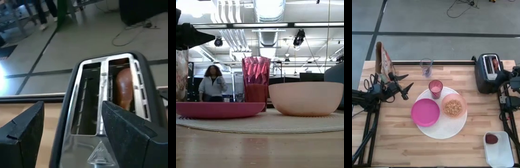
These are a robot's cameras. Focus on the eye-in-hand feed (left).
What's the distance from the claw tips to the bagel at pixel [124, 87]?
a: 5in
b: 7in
a: 5in
